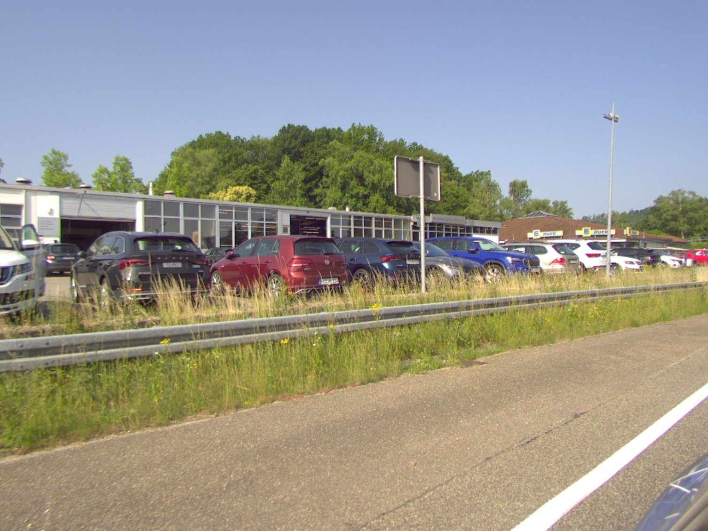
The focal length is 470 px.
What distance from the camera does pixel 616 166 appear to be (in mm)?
17108

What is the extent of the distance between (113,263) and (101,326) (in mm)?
3089

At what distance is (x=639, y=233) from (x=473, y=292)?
68.3 m

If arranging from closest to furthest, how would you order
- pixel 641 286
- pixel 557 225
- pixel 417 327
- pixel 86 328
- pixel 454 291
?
1. pixel 86 328
2. pixel 417 327
3. pixel 454 291
4. pixel 641 286
5. pixel 557 225

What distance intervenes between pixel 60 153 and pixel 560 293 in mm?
76150

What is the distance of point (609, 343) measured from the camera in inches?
355

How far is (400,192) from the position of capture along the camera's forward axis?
33.8 ft

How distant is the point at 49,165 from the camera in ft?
219

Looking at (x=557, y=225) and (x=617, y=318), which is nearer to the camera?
(x=617, y=318)

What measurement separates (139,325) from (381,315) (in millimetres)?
3271

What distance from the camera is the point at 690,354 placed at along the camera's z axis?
804cm

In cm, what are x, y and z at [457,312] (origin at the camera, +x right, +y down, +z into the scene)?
(188, 83, 882)

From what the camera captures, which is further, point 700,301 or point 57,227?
point 57,227

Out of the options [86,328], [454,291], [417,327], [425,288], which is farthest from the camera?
[454,291]

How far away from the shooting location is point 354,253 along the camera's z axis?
12.4 meters

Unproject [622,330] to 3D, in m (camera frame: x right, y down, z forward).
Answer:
(5.90, 1.38, 11.01)

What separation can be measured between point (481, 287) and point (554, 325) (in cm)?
173

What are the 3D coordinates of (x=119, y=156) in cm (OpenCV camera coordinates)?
(-3829, -1709, 7266)

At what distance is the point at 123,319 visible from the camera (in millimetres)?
5977

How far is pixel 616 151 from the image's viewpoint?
1709 cm

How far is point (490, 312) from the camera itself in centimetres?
917

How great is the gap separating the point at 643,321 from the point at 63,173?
3131 inches

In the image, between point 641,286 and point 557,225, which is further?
point 557,225
